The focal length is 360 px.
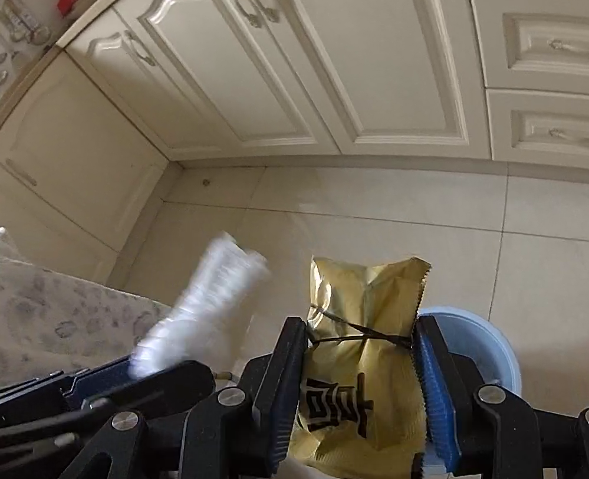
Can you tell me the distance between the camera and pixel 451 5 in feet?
1.436

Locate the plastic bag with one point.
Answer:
[210,306]

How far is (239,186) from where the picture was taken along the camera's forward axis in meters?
1.185

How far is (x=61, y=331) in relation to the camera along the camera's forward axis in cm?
29.7

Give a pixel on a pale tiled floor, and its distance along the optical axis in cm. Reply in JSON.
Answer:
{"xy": [352, 229], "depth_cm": 89.4}

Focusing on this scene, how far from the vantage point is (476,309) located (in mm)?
658

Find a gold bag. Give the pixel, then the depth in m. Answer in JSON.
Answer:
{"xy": [364, 282], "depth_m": 0.108}

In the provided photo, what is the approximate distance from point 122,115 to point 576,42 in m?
1.292

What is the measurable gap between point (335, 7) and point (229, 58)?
30.1 cm

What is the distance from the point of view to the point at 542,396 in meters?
0.509

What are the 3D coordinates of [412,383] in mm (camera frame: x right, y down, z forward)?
(33, 42, 95)

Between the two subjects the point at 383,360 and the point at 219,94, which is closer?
the point at 383,360

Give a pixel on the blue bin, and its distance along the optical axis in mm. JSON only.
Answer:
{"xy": [493, 347], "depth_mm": 435}

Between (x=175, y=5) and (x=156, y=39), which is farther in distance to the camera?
(x=156, y=39)

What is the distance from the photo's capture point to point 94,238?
3.714 ft

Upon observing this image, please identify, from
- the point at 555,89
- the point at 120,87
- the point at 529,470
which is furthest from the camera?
the point at 120,87

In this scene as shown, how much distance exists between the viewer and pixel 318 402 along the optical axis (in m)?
0.094

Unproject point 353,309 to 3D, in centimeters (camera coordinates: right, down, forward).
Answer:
(1.7, 2.1, 10.5)

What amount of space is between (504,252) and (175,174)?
3.880 ft

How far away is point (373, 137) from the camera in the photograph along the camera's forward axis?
0.825m

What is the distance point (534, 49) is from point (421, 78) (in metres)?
0.225
